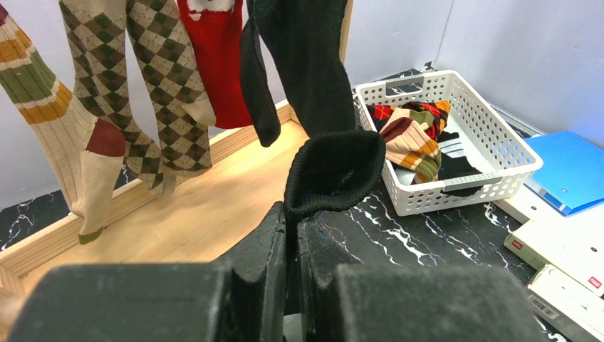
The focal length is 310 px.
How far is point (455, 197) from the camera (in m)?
0.474
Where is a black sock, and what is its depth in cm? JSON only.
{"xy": [254, 83], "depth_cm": 37.1}
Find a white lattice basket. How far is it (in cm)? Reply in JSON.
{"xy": [500, 154], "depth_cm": 51.6}
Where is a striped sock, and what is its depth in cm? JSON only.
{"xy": [82, 142], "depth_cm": 35.0}
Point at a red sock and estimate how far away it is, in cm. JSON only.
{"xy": [210, 17], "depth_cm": 34.4}
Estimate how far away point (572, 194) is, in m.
0.480
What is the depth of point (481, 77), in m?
0.764
